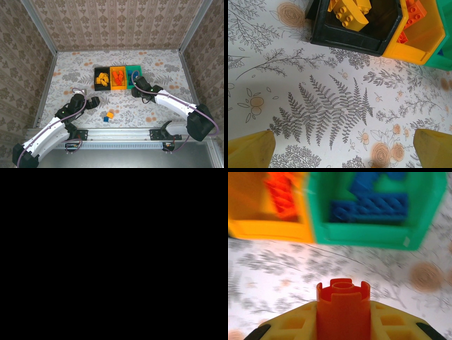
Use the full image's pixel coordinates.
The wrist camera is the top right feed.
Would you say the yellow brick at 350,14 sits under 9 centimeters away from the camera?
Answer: No
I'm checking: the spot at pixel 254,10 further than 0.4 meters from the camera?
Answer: No
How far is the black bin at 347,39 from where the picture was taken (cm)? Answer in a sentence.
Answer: From where the picture was taken, the black bin at 347,39 is about 18.8 centimeters away.
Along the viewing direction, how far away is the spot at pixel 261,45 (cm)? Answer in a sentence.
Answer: The spot at pixel 261,45 lies at roughly 17.2 centimeters from the camera.
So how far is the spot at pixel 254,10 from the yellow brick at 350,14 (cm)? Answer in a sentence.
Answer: In the real scene, the spot at pixel 254,10 and the yellow brick at 350,14 are separated by 13.1 centimeters, point to point.
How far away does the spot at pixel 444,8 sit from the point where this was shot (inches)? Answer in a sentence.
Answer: Seen from the camera, the spot at pixel 444,8 lies at a depth of 13.9 inches.
